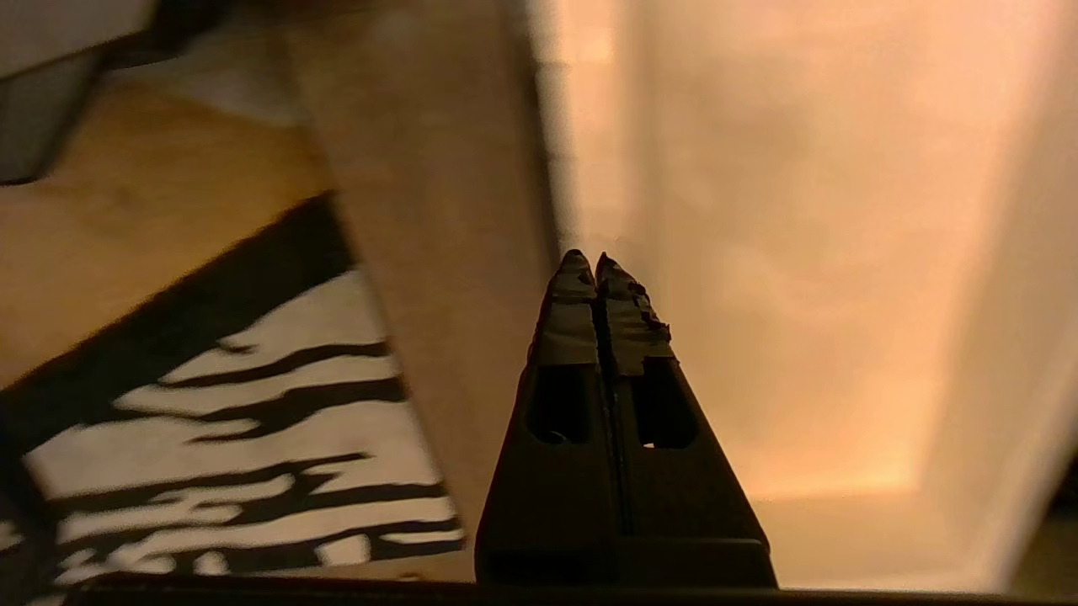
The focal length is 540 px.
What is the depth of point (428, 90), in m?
0.50
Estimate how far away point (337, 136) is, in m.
0.52
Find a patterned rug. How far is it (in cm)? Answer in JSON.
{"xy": [215, 430], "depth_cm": 66.8}
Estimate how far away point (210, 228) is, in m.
0.55
